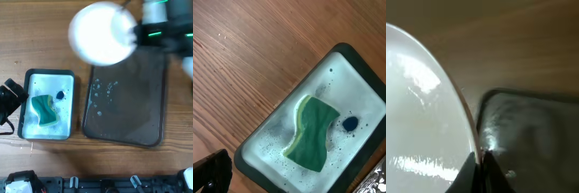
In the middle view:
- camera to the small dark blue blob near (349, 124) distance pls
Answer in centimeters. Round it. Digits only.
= 32
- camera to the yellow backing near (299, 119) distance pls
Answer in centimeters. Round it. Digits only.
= 29
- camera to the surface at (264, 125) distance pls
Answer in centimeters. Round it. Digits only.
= 30
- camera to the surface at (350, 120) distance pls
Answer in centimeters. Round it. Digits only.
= 33
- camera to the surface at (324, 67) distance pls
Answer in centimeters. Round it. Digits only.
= 32
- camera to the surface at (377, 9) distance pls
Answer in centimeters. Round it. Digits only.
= 35
